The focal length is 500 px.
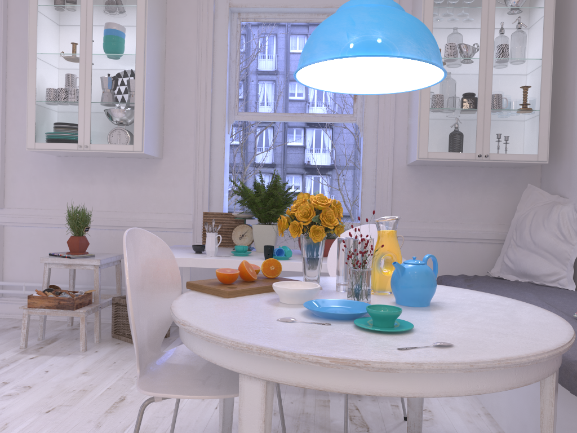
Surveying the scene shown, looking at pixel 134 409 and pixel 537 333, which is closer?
pixel 537 333

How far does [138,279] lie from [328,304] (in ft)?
1.87

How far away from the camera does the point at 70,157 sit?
3.78 meters

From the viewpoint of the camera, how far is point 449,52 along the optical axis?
3181mm

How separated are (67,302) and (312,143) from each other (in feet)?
15.1

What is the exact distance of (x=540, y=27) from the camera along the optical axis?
10.3 feet

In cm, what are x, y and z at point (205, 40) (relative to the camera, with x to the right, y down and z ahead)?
(-61, -129, 368)

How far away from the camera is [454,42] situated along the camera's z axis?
3.18 meters

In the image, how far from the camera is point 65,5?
335cm

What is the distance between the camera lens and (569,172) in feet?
10.3

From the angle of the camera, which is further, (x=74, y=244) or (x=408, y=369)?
(x=74, y=244)

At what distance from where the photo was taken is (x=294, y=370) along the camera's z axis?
1.03 metres

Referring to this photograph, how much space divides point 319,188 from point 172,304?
222 inches

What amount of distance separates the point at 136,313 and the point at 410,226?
2527mm

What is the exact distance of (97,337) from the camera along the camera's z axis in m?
3.19

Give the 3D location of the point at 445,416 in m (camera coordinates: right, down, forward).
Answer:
(0.70, 0.89, 2.23)

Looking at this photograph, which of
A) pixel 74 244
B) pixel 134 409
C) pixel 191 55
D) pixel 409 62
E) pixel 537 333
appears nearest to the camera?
pixel 537 333

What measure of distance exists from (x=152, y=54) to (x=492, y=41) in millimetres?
2247

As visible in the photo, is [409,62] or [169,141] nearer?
[409,62]

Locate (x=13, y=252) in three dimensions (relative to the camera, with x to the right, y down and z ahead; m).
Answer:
(-2.10, 0.28, 3.83)

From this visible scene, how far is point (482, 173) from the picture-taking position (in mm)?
3570

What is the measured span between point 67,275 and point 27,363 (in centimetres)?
112

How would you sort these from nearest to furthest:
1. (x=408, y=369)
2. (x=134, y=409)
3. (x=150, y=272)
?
1. (x=408, y=369)
2. (x=150, y=272)
3. (x=134, y=409)
